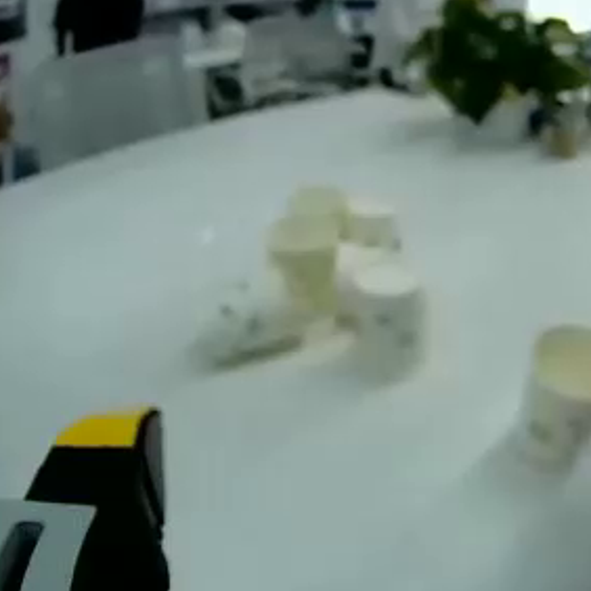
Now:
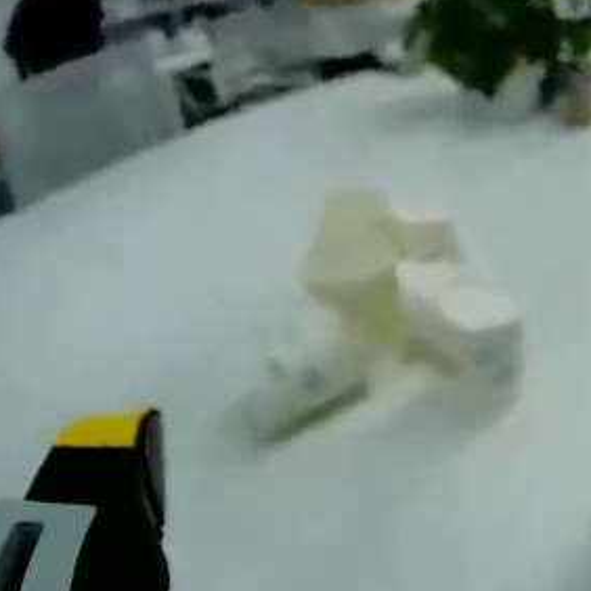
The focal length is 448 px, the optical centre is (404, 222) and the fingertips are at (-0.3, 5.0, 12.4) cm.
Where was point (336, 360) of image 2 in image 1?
[277, 314]
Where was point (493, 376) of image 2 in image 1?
[395, 339]
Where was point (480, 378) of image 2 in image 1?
[383, 338]
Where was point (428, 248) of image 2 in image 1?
[368, 235]
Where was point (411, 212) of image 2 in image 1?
[365, 207]
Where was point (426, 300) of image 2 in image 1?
[348, 272]
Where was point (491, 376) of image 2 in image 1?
[393, 339]
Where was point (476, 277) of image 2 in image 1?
[400, 262]
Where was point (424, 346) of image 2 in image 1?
[352, 316]
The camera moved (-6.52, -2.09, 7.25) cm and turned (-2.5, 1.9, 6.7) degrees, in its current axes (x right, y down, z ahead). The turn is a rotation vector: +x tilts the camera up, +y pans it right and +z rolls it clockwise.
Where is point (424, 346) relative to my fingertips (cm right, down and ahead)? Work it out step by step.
Same point in image 1: (352, 316)
Lens distortion: small
Corrected for the turn = (352, 316) rotated by (2.5, -1.9, -6.7) degrees = (348, 302)
Parallax in x = 348 − 424 = -76 px
Pixels from centre = 348 − 404 = -56 px
Depth = (focal length × move right − pixels from centre × move ahead) / parallax = (448 × (-6.52) − (-56) × 7.25) / (-76) = (-2920.96 − (-406)) / (-76) = -2514.96 / (-76) = 33.1 cm
Right of the camera ≈ 1.5 cm
Down from the camera ≈ 9.4 cm
Offset = (right, down, depth) − fingertips = (1.5, 9.4, 33.1) − (-0.3, 5.0, 12.4) = (1.8, 4.4, 20.7) cm
Would the fingertips close on that exact spot? no
